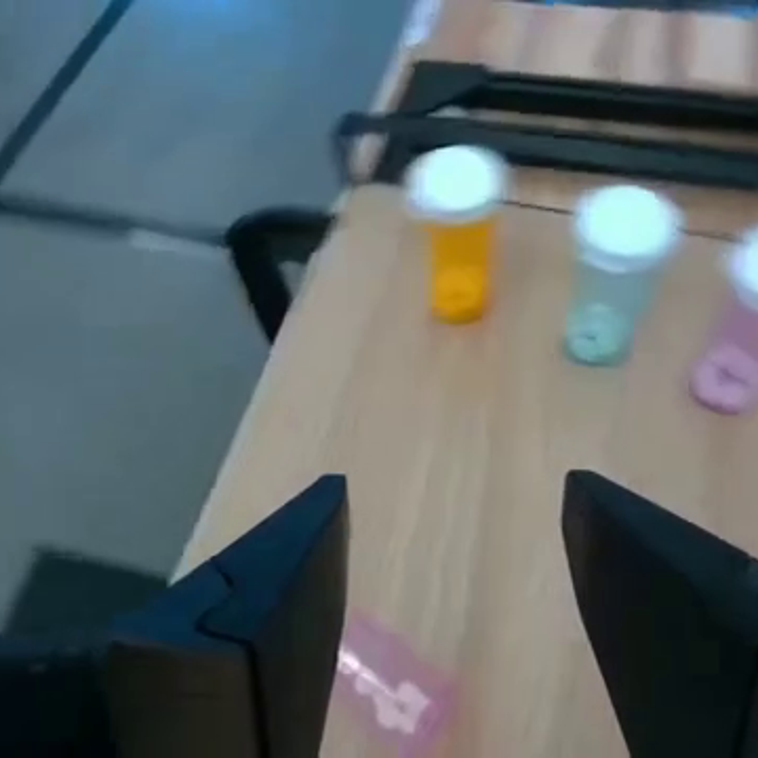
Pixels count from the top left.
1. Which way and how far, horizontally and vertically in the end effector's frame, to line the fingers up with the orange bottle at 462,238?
Right: 1.1 cm; up: 2.6 cm.
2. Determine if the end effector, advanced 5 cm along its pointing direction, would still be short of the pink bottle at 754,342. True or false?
True.
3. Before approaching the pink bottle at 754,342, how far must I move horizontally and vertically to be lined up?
Right: 9.5 cm; up: 0.0 cm.
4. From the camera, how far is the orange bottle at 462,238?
~21.1 cm.
